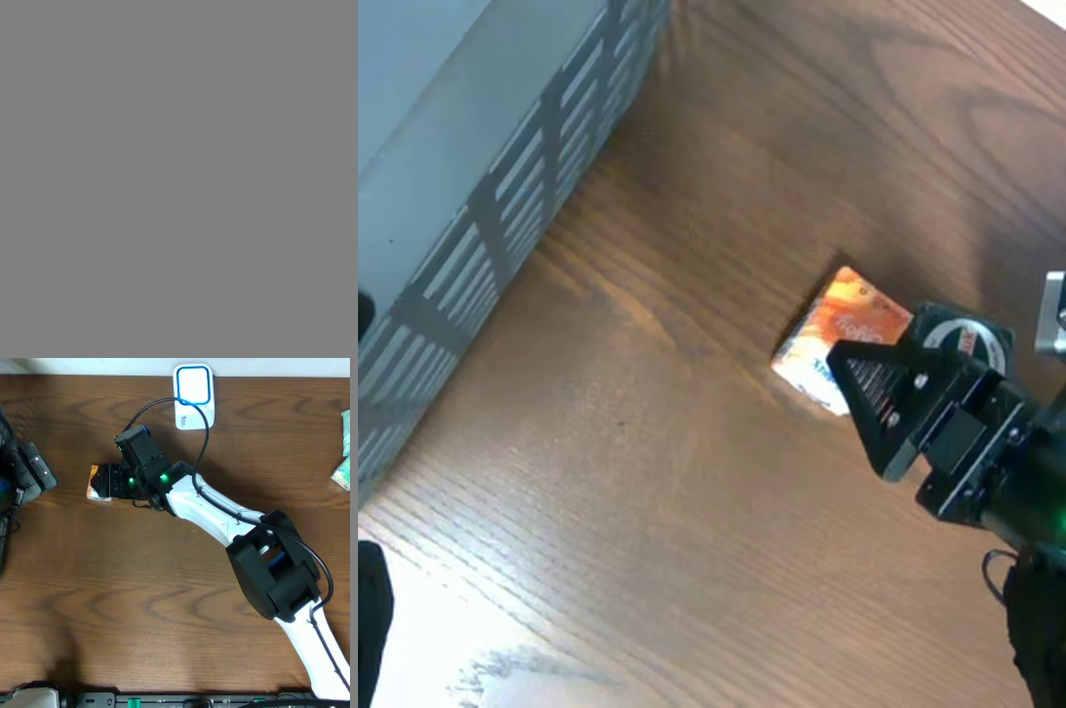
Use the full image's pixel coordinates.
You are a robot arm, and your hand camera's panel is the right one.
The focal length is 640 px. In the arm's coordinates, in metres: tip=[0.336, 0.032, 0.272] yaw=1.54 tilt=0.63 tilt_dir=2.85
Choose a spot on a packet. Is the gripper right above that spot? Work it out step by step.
Packet: pixel (840, 325)
Where the gripper would land: (598, 486)
Error right in the picture ≈ 0.135 m
Error up in the picture ≈ 0.093 m
Picture right, in the arm's axes = (cos(yaw), sin(yaw)) = (cos(1.54), sin(1.54)) = (0.031, 1.000)
Picture up, in the arm's axes = (-sin(yaw), cos(yaw)) = (-1.000, 0.031)
Move = error right * picture right + error up * picture up = 0.135 * (0.031, 1.000) + 0.093 * (-1.000, 0.031) = (-0.089, 0.138) m
Goal = tip + move = (0.336, 0.032) + (-0.089, 0.138) = (0.247, 0.170) m
Distance to move = sqrt((-0.089)^2 + 0.138^2) = 0.164 m
Lined up (within 0.02 m)? 0.164 >= 0.02, so no
